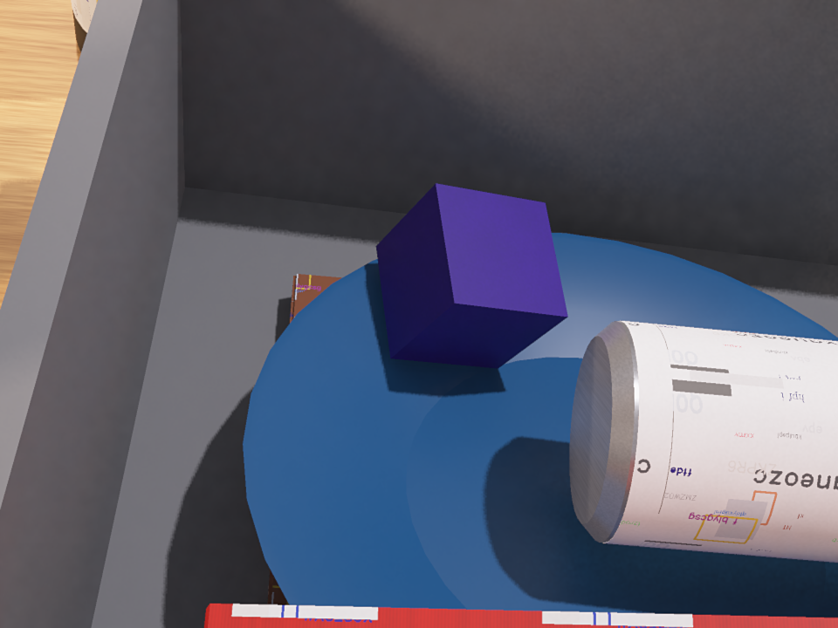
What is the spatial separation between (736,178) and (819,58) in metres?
0.05

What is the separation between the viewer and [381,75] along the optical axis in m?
0.35

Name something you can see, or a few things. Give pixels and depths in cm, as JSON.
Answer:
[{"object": "block", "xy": [469, 278], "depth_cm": 30.6}]

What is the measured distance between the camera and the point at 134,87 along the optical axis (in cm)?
27.6

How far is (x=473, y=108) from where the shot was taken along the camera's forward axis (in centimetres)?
36.3

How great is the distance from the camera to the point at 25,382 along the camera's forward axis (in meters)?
0.21

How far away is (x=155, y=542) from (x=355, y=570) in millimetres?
74

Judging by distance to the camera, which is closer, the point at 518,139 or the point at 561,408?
the point at 561,408

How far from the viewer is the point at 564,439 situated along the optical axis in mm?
327

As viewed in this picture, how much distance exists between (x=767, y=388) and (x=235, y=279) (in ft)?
0.59

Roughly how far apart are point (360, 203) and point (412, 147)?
3.2cm

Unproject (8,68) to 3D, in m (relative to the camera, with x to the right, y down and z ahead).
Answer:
(-0.147, -0.088, 0.421)

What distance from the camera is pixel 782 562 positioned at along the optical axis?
0.31 m

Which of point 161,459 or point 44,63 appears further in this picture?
point 44,63

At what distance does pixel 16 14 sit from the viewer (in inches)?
17.28

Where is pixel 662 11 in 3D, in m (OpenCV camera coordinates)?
(0.069, -0.085, 0.332)

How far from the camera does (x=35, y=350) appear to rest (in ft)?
0.70

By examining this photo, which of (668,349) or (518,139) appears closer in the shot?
(668,349)
